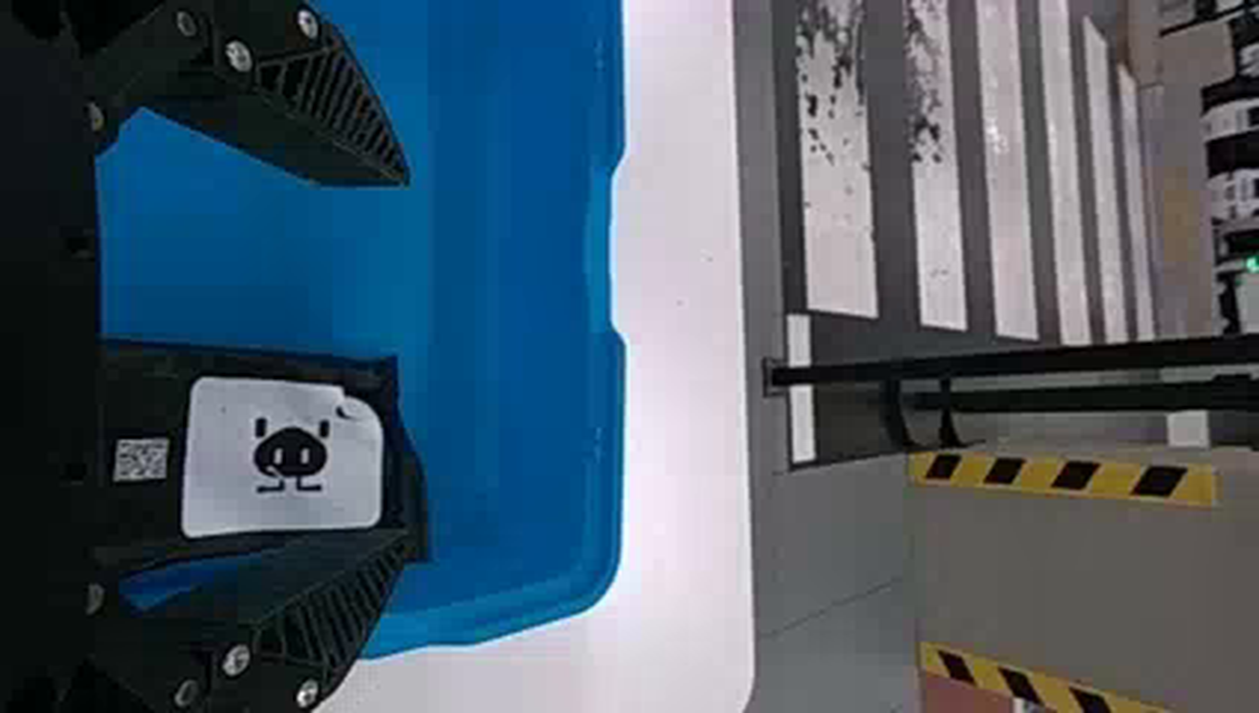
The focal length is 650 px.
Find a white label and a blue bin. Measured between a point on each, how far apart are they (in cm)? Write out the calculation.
White label: at (286, 438), depth ≈ 24.0 cm
Blue bin: at (443, 274), depth ≈ 31.8 cm
Difference across the image ≈ 7.9 cm
Depth difference = 31.8 - 24.0 = 7.8 cm
Distance = √(difference across the image² + depth difference²) = √(7.9² + 7.8²) = 11.1 cm
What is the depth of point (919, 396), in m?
2.176
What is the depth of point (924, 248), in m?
2.375
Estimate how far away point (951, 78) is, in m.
2.668
